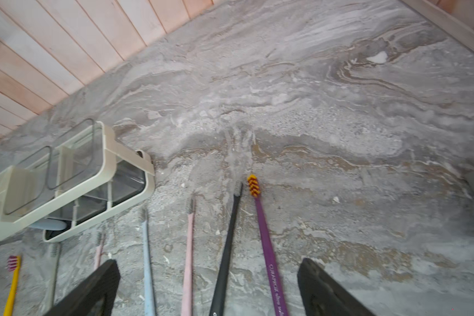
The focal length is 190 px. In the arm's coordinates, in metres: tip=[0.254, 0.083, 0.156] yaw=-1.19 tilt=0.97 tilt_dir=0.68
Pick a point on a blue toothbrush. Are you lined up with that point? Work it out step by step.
Blue toothbrush: at (48, 224)
Going straight down, the gripper lands at: (260, 265)
Gap right in the image: about -0.326 m
Gap up in the image: about 0.051 m
Image right, in the arm's axes = (cos(yaw), sin(yaw)) = (cos(-1.19), sin(-1.19)) = (0.372, -0.928)
Image up, in the arm's axes = (-sin(yaw), cos(yaw)) = (0.928, 0.372)
Move = gap right * image right + gap up * image up = -0.326 * (0.372, -0.928) + 0.051 * (0.928, 0.372) = (-0.074, 0.322) m
Target = tip + move = (0.254, 0.083) + (-0.074, 0.322) = (0.180, 0.405) m
Distance to move = sqrt((-0.074)^2 + 0.322^2) = 0.330 m
Lined up (within 0.02 m)? 0.330 >= 0.02, so no
